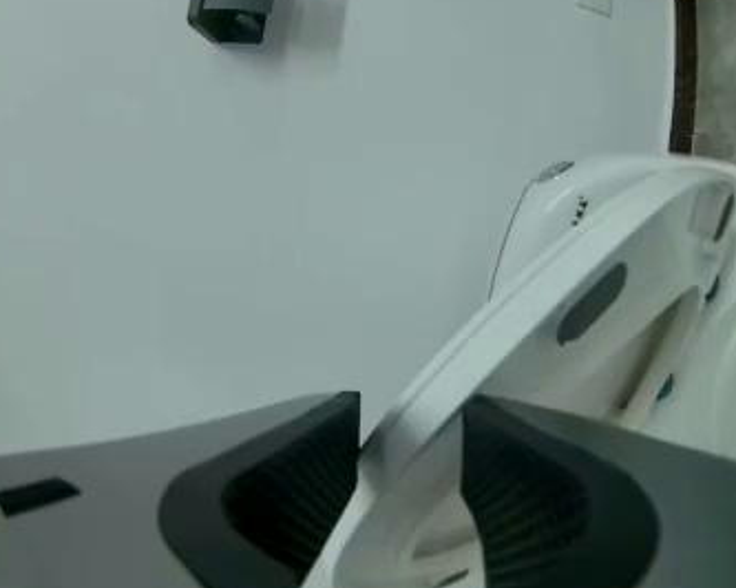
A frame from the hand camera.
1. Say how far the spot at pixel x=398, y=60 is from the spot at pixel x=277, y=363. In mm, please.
641
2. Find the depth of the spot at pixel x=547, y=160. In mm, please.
578
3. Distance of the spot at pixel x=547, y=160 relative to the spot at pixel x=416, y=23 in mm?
370
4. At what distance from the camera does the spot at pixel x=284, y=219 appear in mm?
600
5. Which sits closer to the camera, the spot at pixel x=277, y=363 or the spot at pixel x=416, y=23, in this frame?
spot at pixel x=416, y=23
